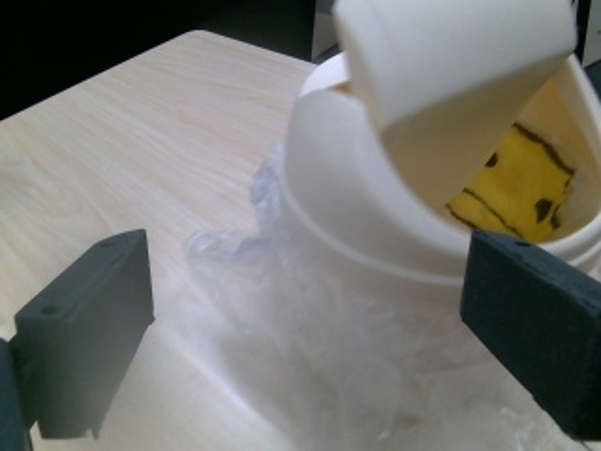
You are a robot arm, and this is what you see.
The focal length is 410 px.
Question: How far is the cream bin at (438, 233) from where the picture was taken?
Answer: About 13.1 centimeters from the camera.

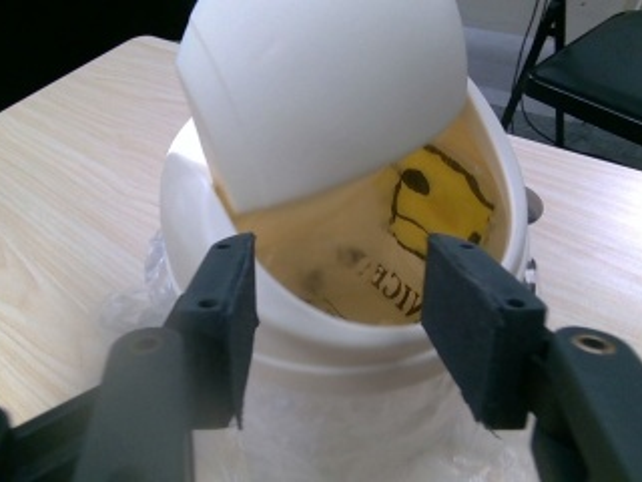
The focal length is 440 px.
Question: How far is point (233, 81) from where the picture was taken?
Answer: About 11.3 centimeters from the camera.

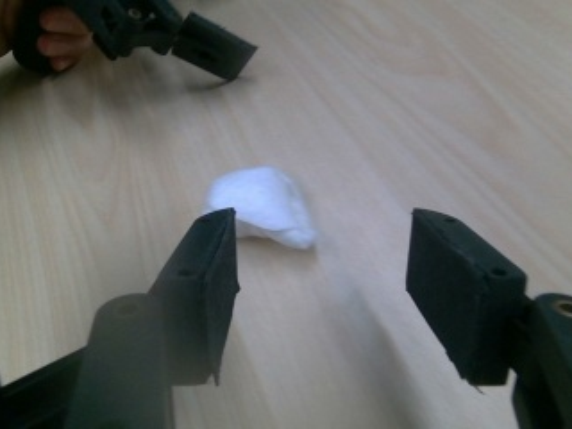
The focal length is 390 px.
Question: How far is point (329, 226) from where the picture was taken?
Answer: About 16.5 centimeters from the camera.

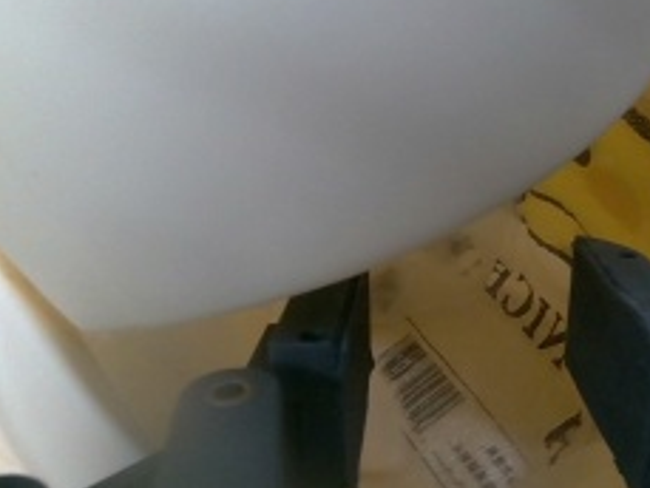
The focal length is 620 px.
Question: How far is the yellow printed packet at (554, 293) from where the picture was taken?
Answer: About 21.9 centimeters from the camera.

